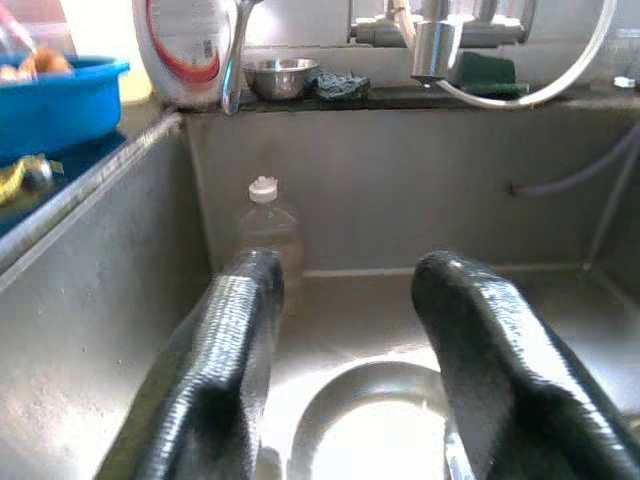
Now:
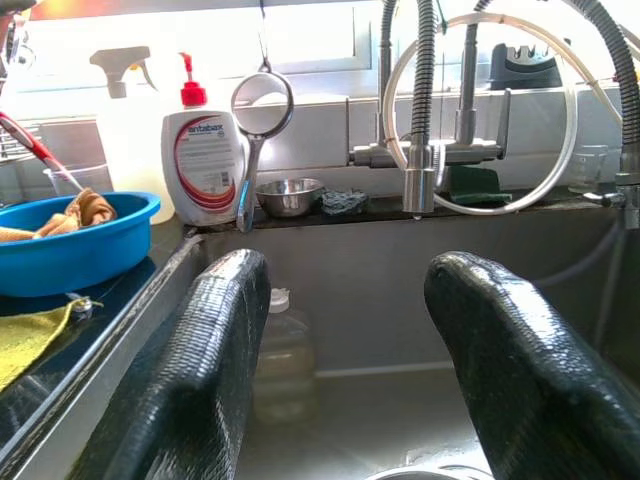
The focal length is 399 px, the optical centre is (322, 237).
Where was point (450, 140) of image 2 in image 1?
[468, 16]
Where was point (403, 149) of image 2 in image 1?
[413, 24]
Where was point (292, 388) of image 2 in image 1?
hidden
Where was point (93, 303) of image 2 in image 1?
[50, 163]
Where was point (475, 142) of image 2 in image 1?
[496, 20]
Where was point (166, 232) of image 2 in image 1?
[142, 112]
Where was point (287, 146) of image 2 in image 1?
[280, 18]
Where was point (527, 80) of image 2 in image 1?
out of view
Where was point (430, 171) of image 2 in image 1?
[448, 25]
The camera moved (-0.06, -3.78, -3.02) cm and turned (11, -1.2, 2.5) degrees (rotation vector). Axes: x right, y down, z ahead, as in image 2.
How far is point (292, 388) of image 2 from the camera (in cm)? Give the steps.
In image 1: hidden, so can't triangulate
Depth by eye ≈ 47.5 cm
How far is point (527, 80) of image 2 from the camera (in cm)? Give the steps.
In image 1: out of view, so can't triangulate
Depth by eye ≈ 52.7 cm
